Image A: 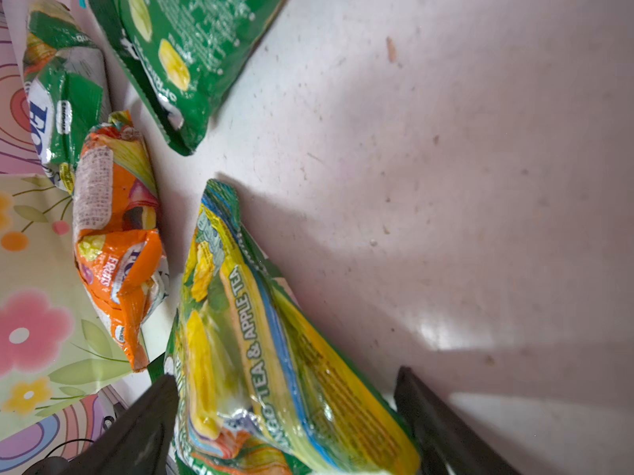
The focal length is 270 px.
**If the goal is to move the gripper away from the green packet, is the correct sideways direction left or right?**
Right.

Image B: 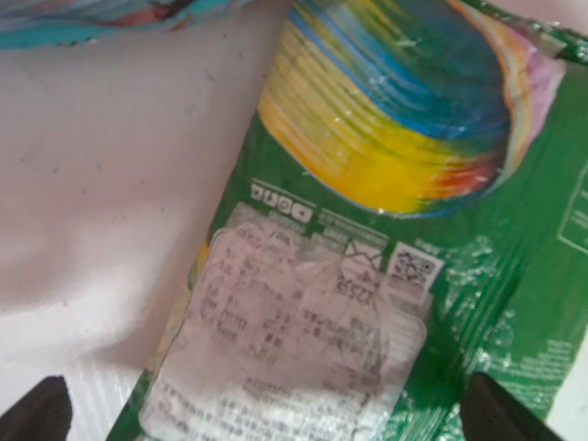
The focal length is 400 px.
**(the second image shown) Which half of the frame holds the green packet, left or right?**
Right.

